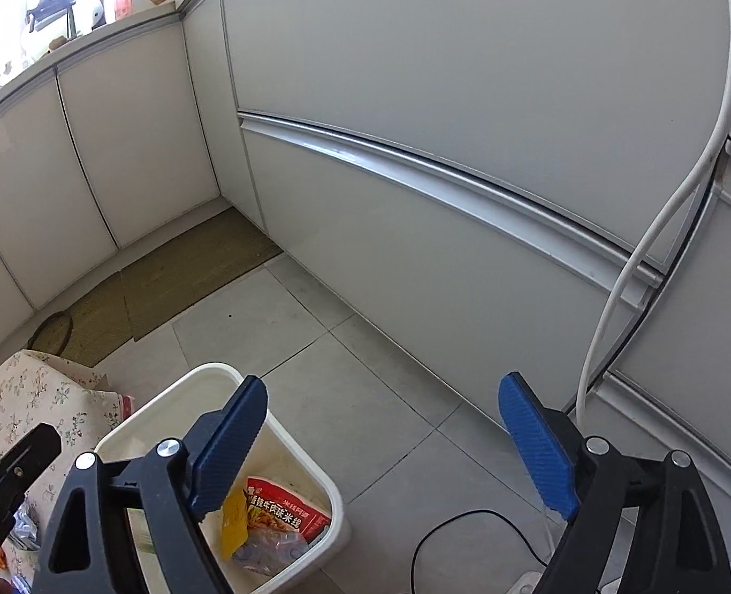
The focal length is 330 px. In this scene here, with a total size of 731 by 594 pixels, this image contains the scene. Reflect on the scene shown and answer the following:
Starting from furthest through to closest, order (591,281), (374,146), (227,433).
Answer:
(374,146)
(591,281)
(227,433)

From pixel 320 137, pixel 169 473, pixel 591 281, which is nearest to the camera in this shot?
pixel 169 473

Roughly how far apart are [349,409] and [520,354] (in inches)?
13.36

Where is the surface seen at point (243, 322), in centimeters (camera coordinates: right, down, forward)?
(-28.2, 5.9, 72.5)

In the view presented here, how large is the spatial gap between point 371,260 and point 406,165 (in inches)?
6.89

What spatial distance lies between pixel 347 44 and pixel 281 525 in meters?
0.568

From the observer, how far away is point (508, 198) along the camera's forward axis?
236 mm

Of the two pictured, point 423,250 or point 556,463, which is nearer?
point 556,463

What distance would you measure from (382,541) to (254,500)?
0.656ft

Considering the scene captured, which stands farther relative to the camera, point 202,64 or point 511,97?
point 202,64

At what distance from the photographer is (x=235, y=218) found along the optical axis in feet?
3.417

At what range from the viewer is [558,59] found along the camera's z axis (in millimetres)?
143

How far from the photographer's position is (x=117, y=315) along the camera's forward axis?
2.511 feet

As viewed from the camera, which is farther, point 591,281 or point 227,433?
point 591,281

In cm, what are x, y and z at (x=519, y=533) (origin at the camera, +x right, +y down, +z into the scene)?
(23.2, 36.7, 37.1)

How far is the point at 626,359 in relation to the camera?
210mm

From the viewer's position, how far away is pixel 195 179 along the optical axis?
930 millimetres

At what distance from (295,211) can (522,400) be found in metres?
0.564

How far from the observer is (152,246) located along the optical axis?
0.953 meters

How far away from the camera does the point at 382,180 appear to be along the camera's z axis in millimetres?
350

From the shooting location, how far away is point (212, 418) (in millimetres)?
86

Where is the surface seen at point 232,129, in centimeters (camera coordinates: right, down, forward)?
(-30.9, -38.0, 64.3)

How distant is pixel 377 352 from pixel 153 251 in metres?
0.864
